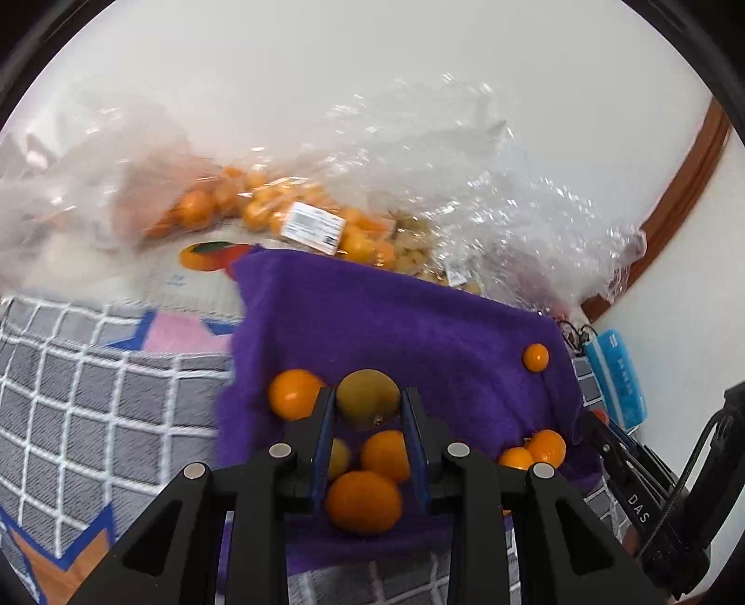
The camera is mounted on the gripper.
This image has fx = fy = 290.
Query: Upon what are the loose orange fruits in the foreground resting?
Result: The loose orange fruits are resting on a purple cloth.
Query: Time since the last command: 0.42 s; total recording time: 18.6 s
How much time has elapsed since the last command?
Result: The time elapsed since the last command is 0.42 s.
Query: Depth-wise, which is further back, the greenish-yellow fruit at 367,399 or the item at 339,458?
Result: the item at 339,458
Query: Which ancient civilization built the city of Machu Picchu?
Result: Machu Picchu was built by the Inca civilization.
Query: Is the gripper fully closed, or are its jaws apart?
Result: Its jaws are apart
Query: Looking at the greenish-yellow fruit at 367,399, how wide is it, in centimetres?
Result: approximately 2.5 cm
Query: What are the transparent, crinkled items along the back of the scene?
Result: Clear plastic bags
